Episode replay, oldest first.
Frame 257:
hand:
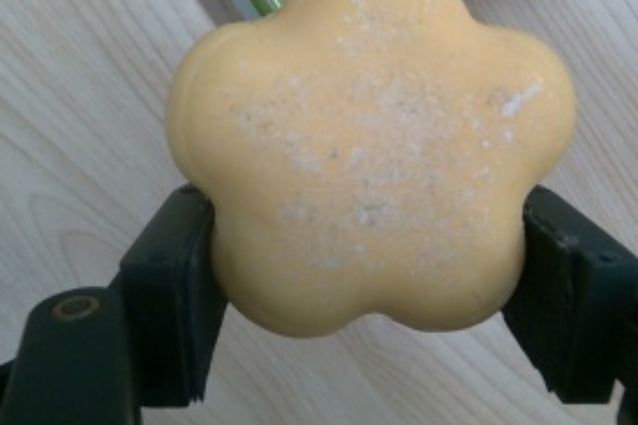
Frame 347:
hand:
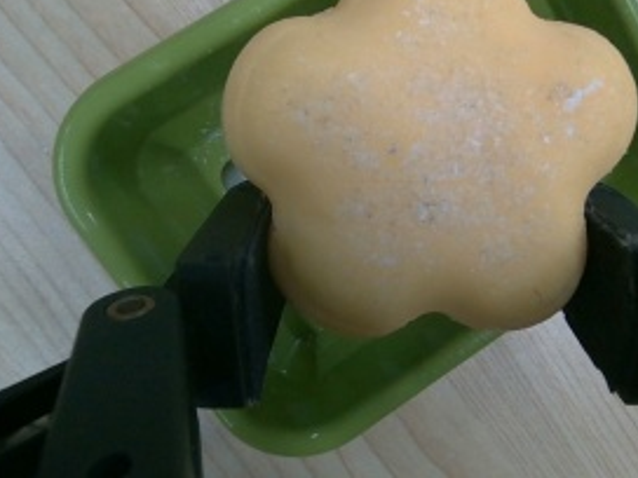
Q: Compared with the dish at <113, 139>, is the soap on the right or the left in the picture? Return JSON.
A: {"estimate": "right"}
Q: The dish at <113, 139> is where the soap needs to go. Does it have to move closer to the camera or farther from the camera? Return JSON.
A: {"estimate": "farther"}
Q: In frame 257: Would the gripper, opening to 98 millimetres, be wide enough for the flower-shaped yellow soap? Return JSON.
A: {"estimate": true}
